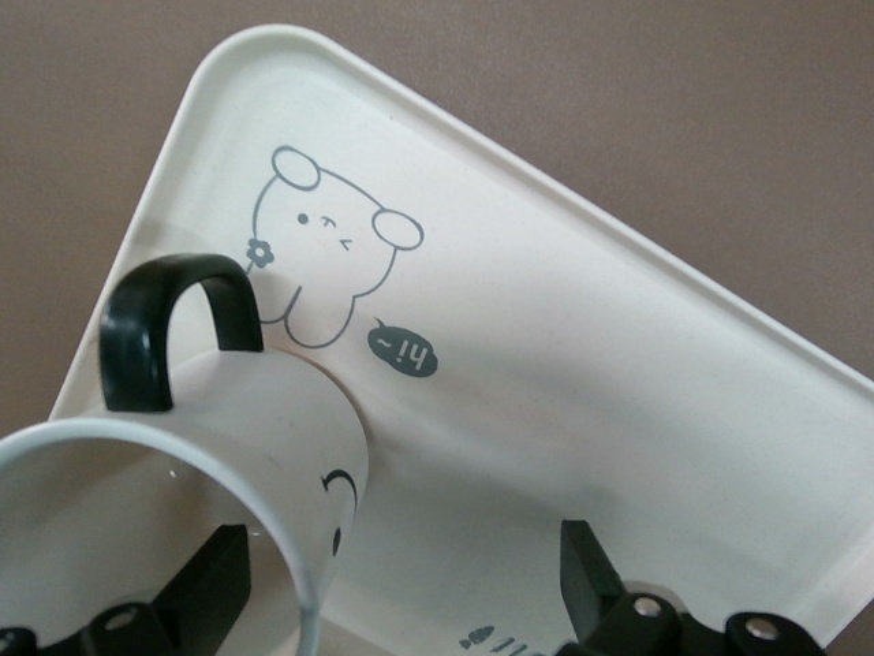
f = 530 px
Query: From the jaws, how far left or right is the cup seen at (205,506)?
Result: Left by 0.085 m
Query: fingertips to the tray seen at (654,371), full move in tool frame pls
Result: Right by 0.089 m; up by 0.045 m; forward by 0.036 m
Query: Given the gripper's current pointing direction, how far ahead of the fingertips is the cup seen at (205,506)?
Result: 0.047 m
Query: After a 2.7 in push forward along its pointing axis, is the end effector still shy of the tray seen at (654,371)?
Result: No
